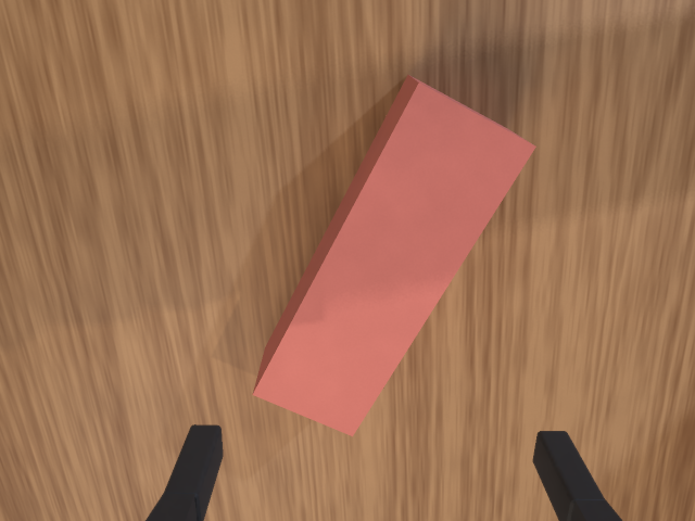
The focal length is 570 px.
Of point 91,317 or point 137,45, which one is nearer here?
point 137,45

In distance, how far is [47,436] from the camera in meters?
0.319

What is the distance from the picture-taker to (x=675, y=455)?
0.322 metres

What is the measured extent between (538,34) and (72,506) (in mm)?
356

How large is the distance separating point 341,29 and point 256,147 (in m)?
0.062

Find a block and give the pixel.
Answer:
[388, 255]

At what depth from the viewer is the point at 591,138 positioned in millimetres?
255

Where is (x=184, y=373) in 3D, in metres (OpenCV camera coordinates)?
(-0.087, 0.060, 0.303)

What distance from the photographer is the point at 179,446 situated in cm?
32.1

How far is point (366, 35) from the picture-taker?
24.0 cm

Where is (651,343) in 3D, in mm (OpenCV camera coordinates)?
(157, 43, 295)

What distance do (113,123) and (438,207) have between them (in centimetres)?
14.9

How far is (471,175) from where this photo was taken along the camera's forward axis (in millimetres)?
219

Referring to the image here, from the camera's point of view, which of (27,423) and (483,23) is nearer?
(483,23)

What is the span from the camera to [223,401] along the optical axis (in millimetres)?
309

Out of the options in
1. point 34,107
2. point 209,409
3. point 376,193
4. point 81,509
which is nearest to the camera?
point 376,193

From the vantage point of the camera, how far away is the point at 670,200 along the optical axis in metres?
0.266

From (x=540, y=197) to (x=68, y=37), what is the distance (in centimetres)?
21.9
